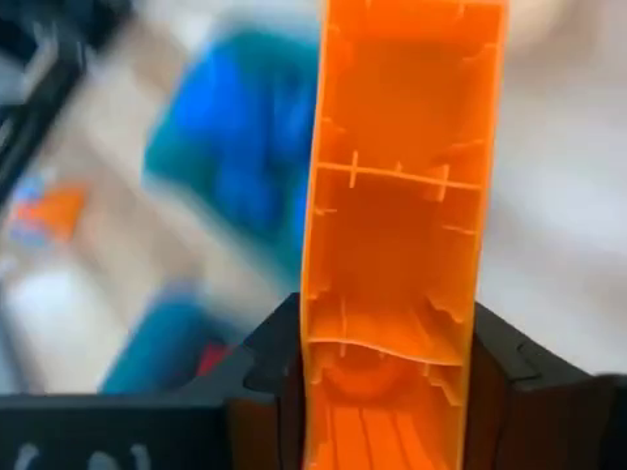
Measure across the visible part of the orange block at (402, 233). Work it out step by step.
Physical span ≈ 3.3 cm
Edges: (306, 225), (480, 240)
Span in the image = √((480 - 306)² + (240 - 225)²) = 175 px
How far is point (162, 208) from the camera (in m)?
0.432
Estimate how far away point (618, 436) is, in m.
0.041
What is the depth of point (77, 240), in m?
0.508
